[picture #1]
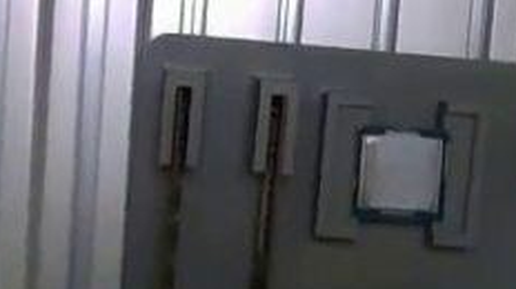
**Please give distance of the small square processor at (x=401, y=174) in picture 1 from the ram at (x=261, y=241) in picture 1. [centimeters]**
around 6.1 cm

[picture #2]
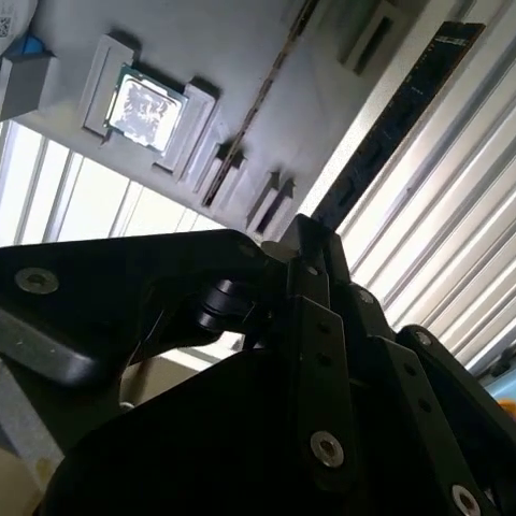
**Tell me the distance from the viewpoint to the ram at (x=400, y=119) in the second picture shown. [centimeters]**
around 13.7 cm

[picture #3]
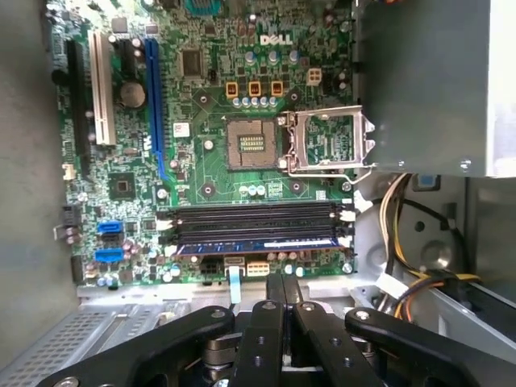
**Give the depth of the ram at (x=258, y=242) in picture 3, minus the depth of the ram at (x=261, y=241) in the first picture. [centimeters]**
-8.6 cm

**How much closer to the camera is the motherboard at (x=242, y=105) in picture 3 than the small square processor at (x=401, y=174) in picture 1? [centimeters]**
7.9 cm

